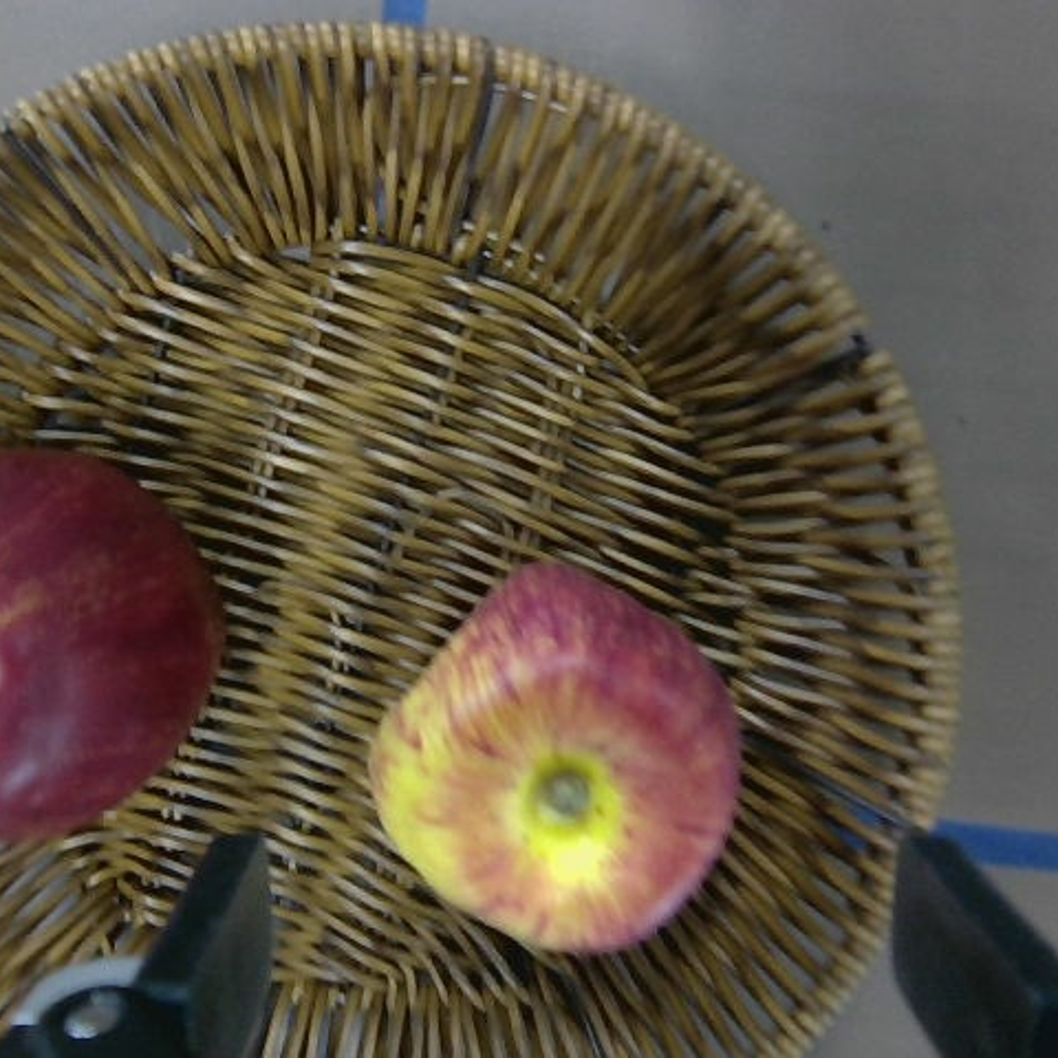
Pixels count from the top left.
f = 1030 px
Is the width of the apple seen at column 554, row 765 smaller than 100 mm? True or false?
true
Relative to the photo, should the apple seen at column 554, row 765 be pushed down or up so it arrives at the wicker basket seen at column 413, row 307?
up
